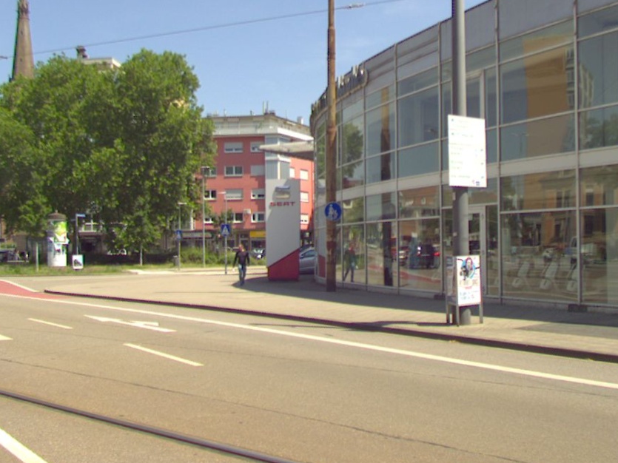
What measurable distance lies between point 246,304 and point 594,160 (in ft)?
30.4

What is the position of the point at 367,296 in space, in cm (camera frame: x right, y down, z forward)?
(161, 176, 2046)

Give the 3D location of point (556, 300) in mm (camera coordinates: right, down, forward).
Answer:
(5301, 1451, 16028)

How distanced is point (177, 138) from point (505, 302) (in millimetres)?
55067

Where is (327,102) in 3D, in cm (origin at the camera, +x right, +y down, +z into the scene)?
(58, -398, 2343)

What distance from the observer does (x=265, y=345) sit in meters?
11.3

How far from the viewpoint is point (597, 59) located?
16.2 meters

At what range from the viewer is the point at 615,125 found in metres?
16.0

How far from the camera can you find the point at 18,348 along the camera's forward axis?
10605mm

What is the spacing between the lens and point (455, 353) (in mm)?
10447

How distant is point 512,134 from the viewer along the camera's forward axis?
1700cm

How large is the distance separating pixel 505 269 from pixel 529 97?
320 inches

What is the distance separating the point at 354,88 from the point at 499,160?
7.83m

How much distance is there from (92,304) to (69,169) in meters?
42.7

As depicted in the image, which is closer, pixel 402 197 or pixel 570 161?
pixel 570 161

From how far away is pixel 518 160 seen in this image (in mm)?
16956

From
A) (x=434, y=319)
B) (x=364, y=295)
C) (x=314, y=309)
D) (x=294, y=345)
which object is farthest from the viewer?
(x=364, y=295)

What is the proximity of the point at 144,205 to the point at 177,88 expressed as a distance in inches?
445

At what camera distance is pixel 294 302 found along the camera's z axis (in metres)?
19.6

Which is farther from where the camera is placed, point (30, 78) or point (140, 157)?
point (30, 78)

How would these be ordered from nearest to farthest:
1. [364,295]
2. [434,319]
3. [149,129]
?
[434,319], [364,295], [149,129]

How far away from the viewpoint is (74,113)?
207 ft

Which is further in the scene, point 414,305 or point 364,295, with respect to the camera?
point 364,295
